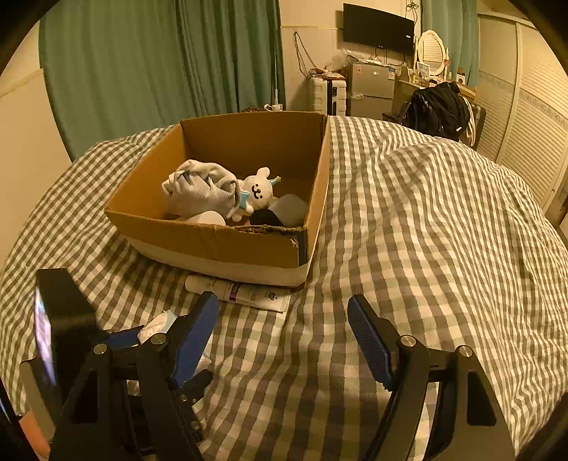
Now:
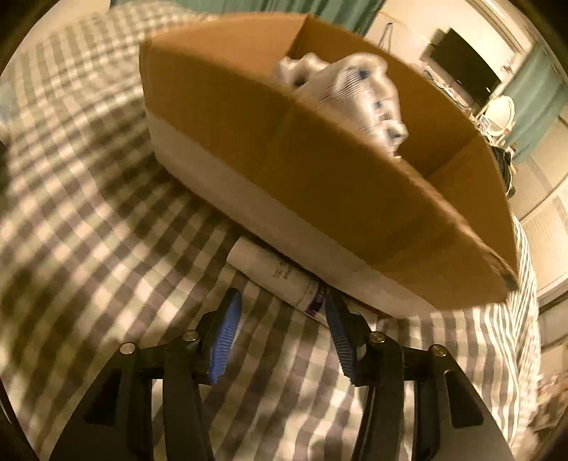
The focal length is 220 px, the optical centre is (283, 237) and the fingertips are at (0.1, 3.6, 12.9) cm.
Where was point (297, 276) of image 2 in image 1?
[219, 282]
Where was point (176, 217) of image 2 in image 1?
[161, 278]
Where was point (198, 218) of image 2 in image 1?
[172, 275]
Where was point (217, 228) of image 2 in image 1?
[181, 276]
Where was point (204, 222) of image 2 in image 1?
[175, 276]
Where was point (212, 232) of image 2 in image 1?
[179, 279]
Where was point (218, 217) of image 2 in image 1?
[181, 270]
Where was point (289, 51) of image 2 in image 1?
[186, 150]
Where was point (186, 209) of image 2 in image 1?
[165, 272]
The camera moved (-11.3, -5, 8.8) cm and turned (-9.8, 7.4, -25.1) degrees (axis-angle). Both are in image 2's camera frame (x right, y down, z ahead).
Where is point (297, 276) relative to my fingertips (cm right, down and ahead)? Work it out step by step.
In image 1: (219, 282)
Lens distortion: too large to triangulate
Estimated depth ≈ 12.7 cm
Right of the camera = (x - centre x) · depth / focal length = (297 - 283) · 12.7 / 220 = 0.8 cm
Down from the camera = (y - centre y) · depth / focal length = (276 - 237) · 12.7 / 220 = 2.3 cm
Offset = (right, down, depth) - fingertips = (0.8, 2.3, 12.7) - (0.1, 3.6, 12.9) = (0.7, -1.3, -0.2) cm
Between the fingers? maybe
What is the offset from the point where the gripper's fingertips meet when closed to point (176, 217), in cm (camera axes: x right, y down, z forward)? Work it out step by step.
In image 1: (161, 278)
Lens distortion: too large to triangulate
Estimated depth ≈ 13.4 cm
Right of the camera ≈ -7.2 cm
Down from the camera ≈ -1.3 cm
Offset = (right, down, depth) - fingertips = (-7.2, -1.3, 13.4) - (0.1, 3.6, 12.9) = (-7.3, -4.9, 0.5) cm
Between the fingers? no
